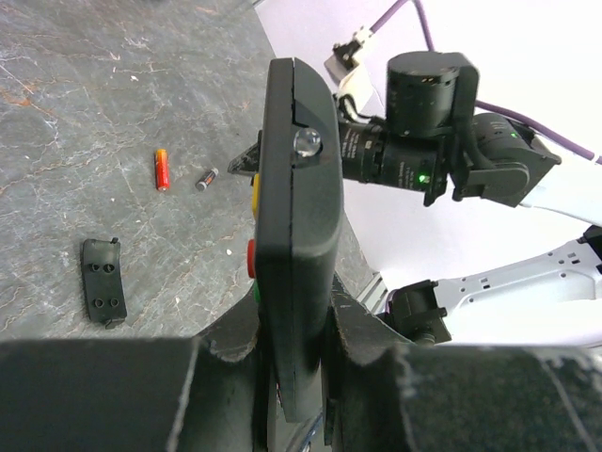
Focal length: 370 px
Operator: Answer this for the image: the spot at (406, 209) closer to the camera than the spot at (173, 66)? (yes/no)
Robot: No.
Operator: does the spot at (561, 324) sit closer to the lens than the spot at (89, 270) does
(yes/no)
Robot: No.
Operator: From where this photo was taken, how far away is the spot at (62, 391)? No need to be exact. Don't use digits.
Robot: Thirty-four millimetres.
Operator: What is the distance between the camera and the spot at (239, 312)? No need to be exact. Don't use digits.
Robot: One hundred four millimetres.
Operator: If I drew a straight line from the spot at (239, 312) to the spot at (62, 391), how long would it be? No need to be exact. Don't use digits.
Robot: Seventy-one millimetres.
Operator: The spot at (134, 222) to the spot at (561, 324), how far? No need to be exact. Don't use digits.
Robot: Eight hundred thirty-seven millimetres.
